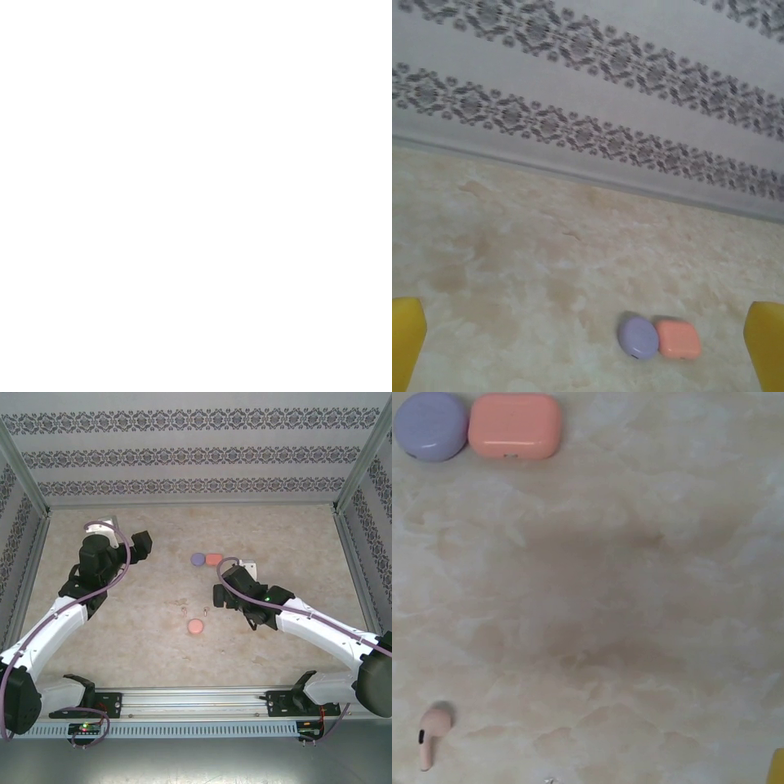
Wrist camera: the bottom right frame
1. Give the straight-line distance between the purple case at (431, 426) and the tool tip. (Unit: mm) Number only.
245
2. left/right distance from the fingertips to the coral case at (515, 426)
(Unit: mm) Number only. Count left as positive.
33
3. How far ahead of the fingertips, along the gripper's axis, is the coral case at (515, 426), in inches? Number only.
8.3
